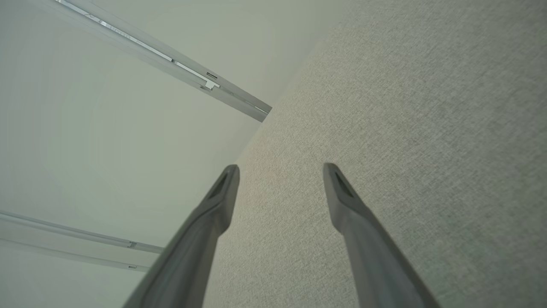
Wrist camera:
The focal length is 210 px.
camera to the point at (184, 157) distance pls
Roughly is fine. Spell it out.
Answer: thirty-four inches
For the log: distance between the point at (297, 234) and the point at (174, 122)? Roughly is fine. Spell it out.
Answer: twenty-eight inches
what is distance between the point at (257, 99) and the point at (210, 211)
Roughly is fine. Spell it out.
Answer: twenty-nine inches
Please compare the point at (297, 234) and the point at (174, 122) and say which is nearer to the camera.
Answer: the point at (297, 234)
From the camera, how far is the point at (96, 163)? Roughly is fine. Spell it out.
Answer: thirty-two inches
